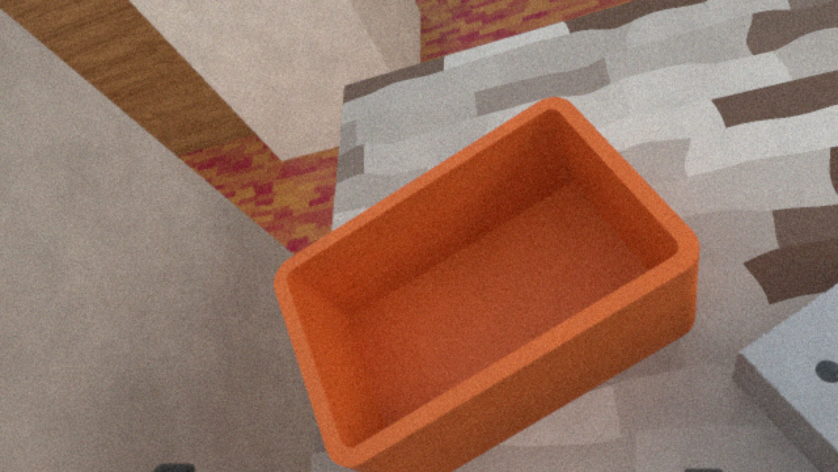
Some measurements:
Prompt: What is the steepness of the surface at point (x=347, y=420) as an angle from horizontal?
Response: ~90°

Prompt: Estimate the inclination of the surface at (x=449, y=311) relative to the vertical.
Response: ~90°

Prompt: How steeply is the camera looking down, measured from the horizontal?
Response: ~54°

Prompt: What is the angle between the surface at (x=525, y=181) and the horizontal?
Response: ~90°

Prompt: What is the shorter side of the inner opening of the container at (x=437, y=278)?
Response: ~10 centimetres

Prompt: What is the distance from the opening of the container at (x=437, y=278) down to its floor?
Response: ~7 centimetres

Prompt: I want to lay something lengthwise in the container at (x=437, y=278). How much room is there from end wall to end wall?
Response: ~17 centimetres

